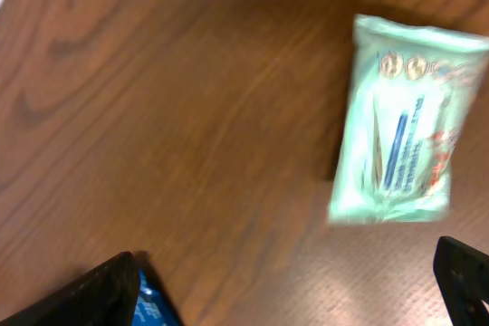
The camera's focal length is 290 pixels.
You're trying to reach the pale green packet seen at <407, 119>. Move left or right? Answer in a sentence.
Relative to the end effector, the pale green packet seen at <407, 119> falls on the right.
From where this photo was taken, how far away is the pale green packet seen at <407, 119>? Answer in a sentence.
From the viewpoint of this photo, the pale green packet seen at <407, 119> is 19.2 centimeters away.
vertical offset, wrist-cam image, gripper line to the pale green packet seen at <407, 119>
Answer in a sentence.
The TCP, moving up or down in the tool frame to center on the pale green packet seen at <407, 119>, needs to go 1.7 centimeters up.
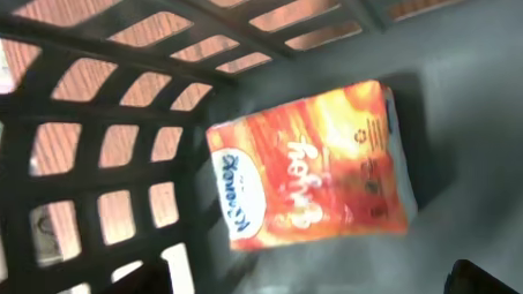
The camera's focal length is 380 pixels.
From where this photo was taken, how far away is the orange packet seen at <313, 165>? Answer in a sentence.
From the viewpoint of this photo, the orange packet seen at <313, 165> is 13.1 centimeters away.
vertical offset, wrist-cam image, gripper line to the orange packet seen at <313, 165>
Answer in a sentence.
The TCP, moving up or down in the tool frame to center on the orange packet seen at <313, 165>, needs to go 0.9 centimeters up.
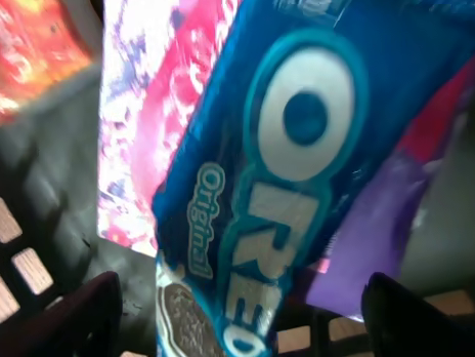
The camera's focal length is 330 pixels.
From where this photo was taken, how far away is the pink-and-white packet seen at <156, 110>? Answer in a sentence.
From the viewpoint of this photo, the pink-and-white packet seen at <156, 110> is 11.2 centimeters away.
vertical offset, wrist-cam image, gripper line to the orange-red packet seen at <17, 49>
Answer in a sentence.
The TCP, moving up or down in the tool frame to center on the orange-red packet seen at <17, 49>, needs to go 5.7 centimeters up.
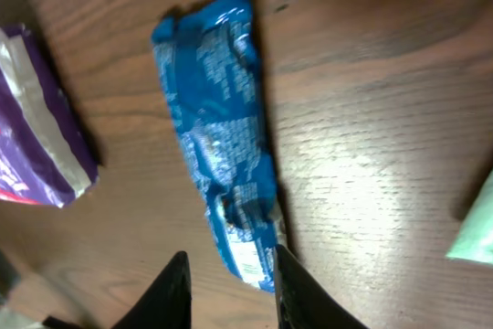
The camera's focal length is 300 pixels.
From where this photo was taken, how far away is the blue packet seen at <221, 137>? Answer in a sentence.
From the viewpoint of this photo, the blue packet seen at <221, 137> is 15.7 centimeters away.
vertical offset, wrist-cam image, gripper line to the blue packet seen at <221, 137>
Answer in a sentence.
The TCP, moving up or down in the tool frame to center on the blue packet seen at <221, 137>, needs to go 1.8 centimeters up.
